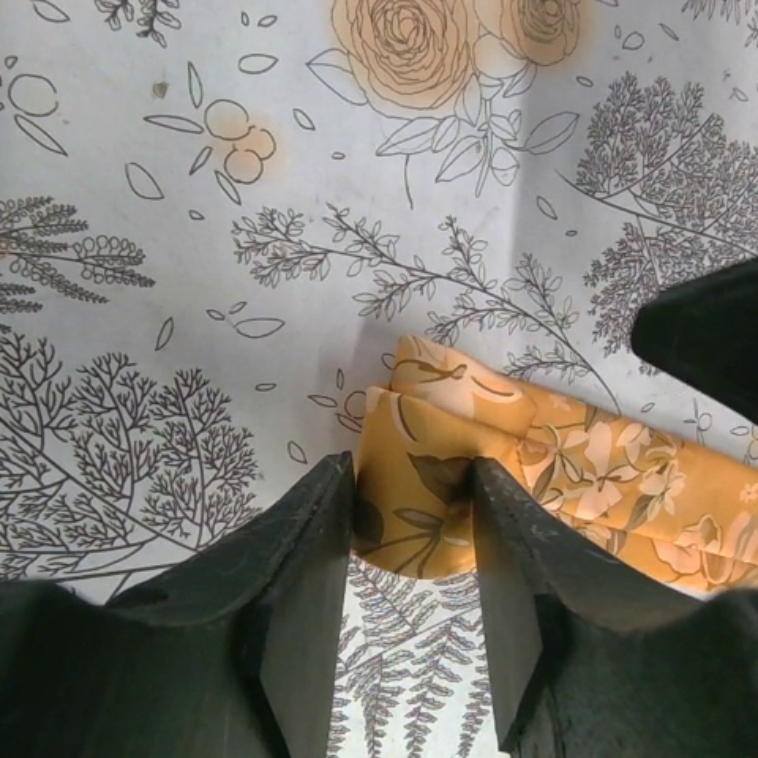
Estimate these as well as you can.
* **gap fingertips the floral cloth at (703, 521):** 13 cm.
